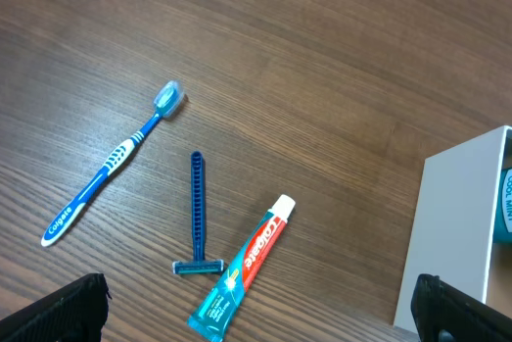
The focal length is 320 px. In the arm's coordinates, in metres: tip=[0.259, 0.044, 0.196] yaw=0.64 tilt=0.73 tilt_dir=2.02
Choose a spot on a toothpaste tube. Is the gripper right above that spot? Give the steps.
Toothpaste tube: pixel (212, 317)
Where the gripper would land: (223, 271)
Error right in the image ≈ -0.009 m
Error up in the image ≈ -0.038 m
Image right, in the arm's axes = (cos(yaw), sin(yaw)) = (cos(0.64), sin(0.64)) = (0.802, 0.597)
Image up, in the arm's axes = (-sin(yaw), cos(yaw)) = (-0.597, 0.802)
Move = error right · image right + error up · image up = -0.009 · (0.802, 0.597) + (-0.038) · (-0.597, 0.802) = (0.015, -0.036) m
Goal = tip + move = (0.259, 0.044) + (0.015, -0.036) = (0.274, 0.008) m
Distance to move = √(0.015² + (-0.036)²) = 0.039 m
Lined up (within 0.02 m)? 0.039 ≥ 0.02, so no
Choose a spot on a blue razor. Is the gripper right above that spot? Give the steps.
Blue razor: pixel (201, 266)
Where the gripper would land: (223, 271)
Error right in the image ≈ -0.021 m
Error up in the image ≈ 0.004 m
Image right, in the arm's axes = (cos(yaw), sin(yaw)) = (cos(0.64), sin(0.64)) = (0.802, 0.597)
Image up, in the arm's axes = (-sin(yaw), cos(yaw)) = (-0.597, 0.802)
Move = error right · image right + error up · image up = -0.021 · (0.802, 0.597) + 0.004 · (-0.597, 0.802) = (-0.019, -0.009) m
Goal = tip + move = (0.259, 0.044) + (-0.019, -0.009) = (0.240, 0.035) m
Distance to move = √((-0.019)² + (-0.009)²) = 0.021 m
Lined up (within 0.02 m)? 0.021 ≥ 0.02, so no
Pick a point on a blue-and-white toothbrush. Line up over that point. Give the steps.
Blue-and-white toothbrush: pixel (170, 96)
Where the gripper would land: (223, 271)
Error right in the image ≈ -0.057 m
Error up in the image ≈ 0.161 m
Image right, in the arm's axes = (cos(yaw), sin(yaw)) = (cos(0.64), sin(0.64)) = (0.802, 0.597)
Image up, in the arm's axes = (-sin(yaw), cos(yaw)) = (-0.597, 0.802)
Move = error right · image right + error up · image up = -0.057 · (0.802, 0.597) + 0.161 · (-0.597, 0.802) = (-0.142, 0.095) m
Goal = tip + move = (0.259, 0.044) + (-0.142, 0.095) = (0.117, 0.139) m
Distance to move = √((-0.142)² + 0.095²) = 0.171 m
Lined up already (within 0.02 m)? 0.171 ≥ 0.02, so no
